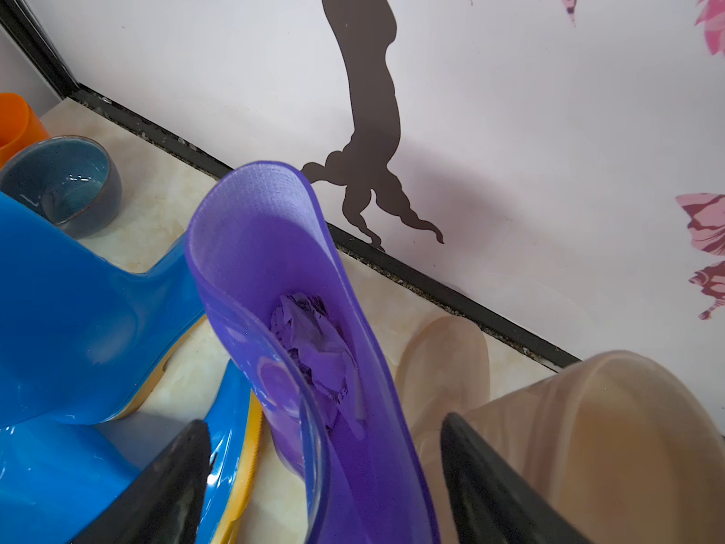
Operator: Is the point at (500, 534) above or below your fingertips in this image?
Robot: In the image, the point at (500, 534) is below the fingertips.
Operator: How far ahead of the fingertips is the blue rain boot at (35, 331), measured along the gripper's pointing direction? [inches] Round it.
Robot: 4 in along the approach axis.
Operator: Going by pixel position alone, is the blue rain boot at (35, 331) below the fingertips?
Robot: No.
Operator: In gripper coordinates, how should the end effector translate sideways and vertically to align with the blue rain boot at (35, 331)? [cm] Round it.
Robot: Move 19 cm left and 4 cm down.
